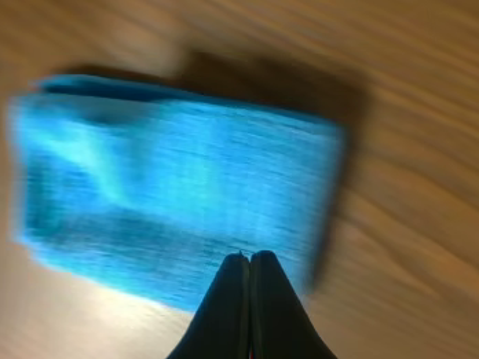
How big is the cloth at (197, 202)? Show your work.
Real size ≈ 16.7 cm
Edge pixels: (18, 168), (322, 227)
Size in the image = √((322 - 18)² + (227 - 168)²) = 310 px
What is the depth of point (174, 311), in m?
0.259
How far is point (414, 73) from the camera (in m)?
0.206
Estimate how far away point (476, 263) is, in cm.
21.4
